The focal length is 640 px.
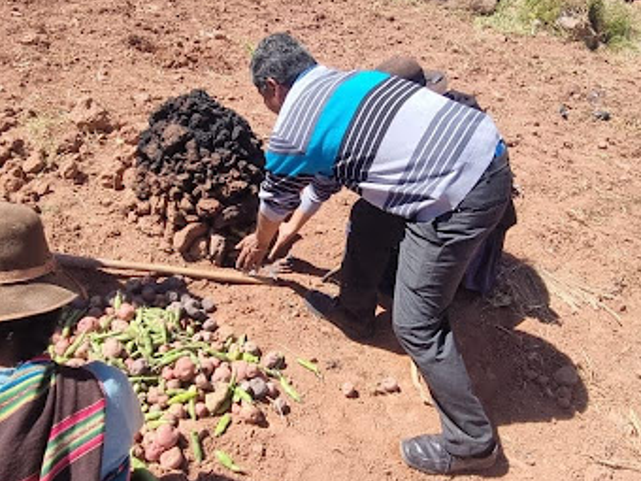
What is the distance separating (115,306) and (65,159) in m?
1.45

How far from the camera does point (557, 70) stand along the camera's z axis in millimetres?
6649

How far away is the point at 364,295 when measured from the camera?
314 centimetres

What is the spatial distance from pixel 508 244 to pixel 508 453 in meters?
1.53

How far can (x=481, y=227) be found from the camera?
8.13ft

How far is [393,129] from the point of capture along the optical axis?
95.3 inches

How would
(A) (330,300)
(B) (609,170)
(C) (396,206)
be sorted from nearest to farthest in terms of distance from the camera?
1. (C) (396,206)
2. (A) (330,300)
3. (B) (609,170)

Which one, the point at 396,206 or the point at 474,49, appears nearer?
the point at 396,206

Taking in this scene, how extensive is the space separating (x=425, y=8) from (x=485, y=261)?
5418mm

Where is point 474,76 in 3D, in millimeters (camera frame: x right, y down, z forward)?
(1489, -1602, 6321)

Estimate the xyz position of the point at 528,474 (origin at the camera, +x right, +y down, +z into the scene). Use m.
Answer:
(0.89, 1.01, 2.79)

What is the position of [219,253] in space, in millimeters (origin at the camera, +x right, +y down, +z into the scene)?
(-561, 73, 3475)

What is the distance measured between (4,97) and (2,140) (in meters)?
0.65

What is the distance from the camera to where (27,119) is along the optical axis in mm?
4354

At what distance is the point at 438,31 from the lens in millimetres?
7230

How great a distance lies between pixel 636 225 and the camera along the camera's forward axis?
439cm

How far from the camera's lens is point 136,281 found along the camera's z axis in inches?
129

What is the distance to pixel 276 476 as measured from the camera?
257 cm

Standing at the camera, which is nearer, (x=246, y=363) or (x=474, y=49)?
(x=246, y=363)

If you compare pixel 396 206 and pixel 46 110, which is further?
pixel 46 110

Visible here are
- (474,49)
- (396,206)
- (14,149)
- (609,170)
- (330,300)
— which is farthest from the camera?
(474,49)

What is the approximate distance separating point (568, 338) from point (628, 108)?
3.46m

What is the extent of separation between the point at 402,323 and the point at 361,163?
697 mm
